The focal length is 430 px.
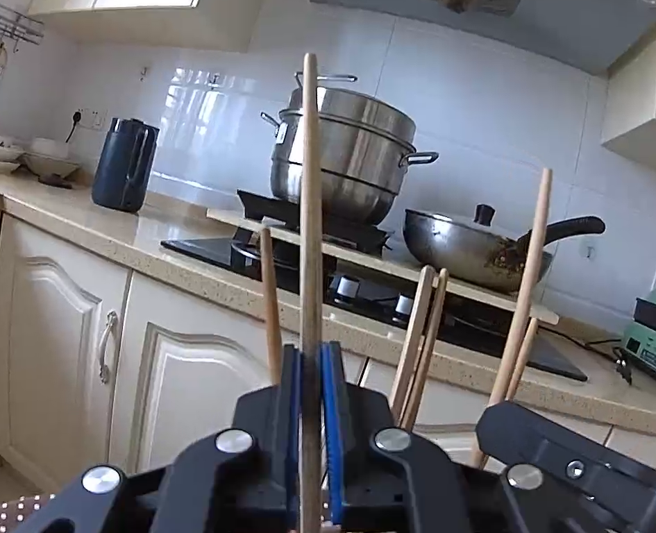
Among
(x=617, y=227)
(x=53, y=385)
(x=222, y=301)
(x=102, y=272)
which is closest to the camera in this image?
(x=222, y=301)

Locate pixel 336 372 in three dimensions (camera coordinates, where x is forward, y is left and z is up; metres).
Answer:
(0.106, -0.002, -0.027)

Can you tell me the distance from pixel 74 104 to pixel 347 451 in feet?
5.423

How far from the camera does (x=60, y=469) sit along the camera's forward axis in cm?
74.3

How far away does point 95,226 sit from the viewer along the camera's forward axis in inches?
27.09

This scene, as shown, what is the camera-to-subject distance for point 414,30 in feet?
3.406

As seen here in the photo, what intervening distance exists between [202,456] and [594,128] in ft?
4.014

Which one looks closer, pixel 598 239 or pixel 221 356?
pixel 221 356

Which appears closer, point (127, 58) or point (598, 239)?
point (598, 239)

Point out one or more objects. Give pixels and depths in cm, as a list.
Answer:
- wok (477, 250): 67.7 cm
- stove (373, 285): 72.9 cm
- dark kettle (126, 164): 91.6 cm
- steel steamer pot (352, 153): 75.5 cm
- kitchen counter (95, 230): 66.2 cm

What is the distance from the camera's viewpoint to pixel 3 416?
77.1 centimetres

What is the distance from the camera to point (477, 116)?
102.4 cm

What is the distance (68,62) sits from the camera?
1.230 meters

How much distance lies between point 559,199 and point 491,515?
1.110 m

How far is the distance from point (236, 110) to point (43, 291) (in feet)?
2.501

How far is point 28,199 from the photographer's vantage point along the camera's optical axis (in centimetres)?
72.9

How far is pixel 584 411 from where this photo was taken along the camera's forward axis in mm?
501

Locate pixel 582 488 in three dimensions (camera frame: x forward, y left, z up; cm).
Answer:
(8.4, -6.5, -5.7)
